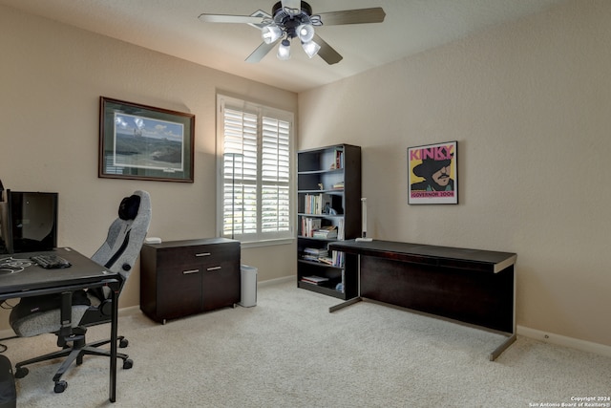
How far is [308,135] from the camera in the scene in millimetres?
4836

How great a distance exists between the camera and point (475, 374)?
88.6 inches

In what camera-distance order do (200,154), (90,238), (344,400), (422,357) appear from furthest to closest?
(200,154) > (90,238) > (422,357) > (344,400)

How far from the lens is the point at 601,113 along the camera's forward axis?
2.54 meters

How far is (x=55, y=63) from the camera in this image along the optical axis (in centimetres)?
301

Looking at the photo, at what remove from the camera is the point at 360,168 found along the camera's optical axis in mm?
4152

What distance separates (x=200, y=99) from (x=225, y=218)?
4.66ft

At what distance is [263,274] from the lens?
451 centimetres

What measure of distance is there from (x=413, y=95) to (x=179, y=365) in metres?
3.33

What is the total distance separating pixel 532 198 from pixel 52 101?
422 cm

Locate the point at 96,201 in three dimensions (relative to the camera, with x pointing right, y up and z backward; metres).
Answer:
(-1.98, 0.03, -3.23)

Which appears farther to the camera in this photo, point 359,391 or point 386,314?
point 386,314

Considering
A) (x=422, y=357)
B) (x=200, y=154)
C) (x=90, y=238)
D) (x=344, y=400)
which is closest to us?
(x=344, y=400)

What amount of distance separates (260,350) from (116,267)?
1181 mm

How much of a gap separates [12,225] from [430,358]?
3.32 metres

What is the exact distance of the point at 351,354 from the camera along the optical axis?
2.51 metres

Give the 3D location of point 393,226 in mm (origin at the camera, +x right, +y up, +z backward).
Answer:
(996, -259, -3844)

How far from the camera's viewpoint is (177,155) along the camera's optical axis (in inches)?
147

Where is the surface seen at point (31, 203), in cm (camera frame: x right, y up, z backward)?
(-223, 1, -277)

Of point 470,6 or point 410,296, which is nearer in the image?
point 470,6

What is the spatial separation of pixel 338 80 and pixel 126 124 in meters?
2.59

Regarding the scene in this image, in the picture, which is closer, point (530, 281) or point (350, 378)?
point (350, 378)

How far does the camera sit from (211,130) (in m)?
4.04
